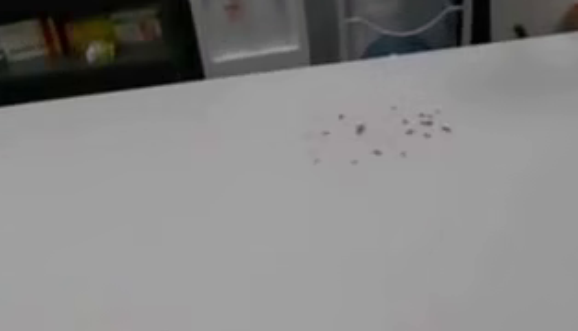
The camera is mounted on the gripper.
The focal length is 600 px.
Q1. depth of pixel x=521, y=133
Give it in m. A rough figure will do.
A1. ~0.48 m

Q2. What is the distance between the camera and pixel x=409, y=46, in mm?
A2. ~1783 mm

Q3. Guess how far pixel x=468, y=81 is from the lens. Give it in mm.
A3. ~568 mm

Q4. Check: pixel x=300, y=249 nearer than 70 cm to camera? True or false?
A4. true

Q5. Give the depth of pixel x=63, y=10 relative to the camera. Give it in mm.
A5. ~1962 mm

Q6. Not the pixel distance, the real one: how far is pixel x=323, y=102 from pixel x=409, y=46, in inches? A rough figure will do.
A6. ~50 in

